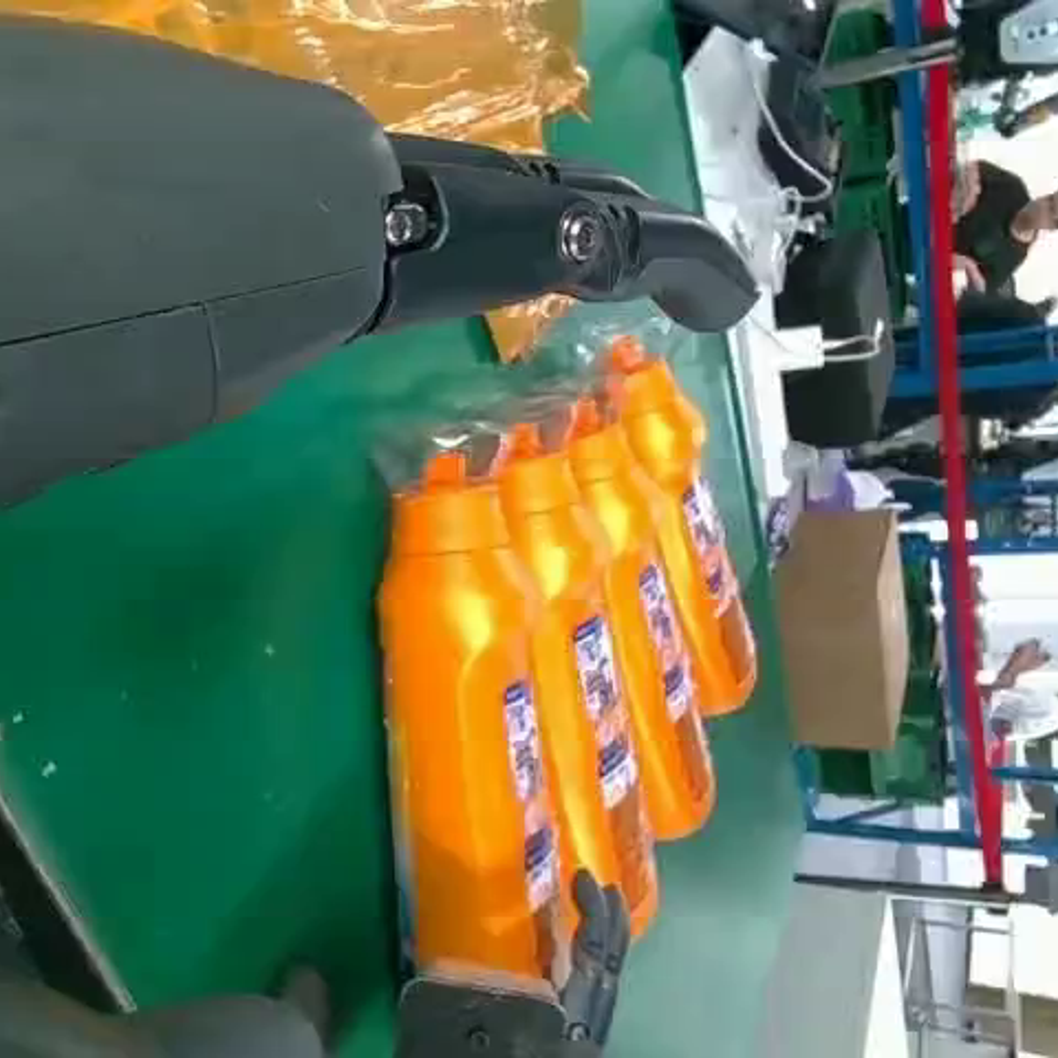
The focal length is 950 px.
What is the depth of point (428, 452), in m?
0.43
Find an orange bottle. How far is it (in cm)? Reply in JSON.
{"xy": [472, 821], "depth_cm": 39.2}
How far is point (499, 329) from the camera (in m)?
0.53
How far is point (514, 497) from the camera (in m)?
0.45
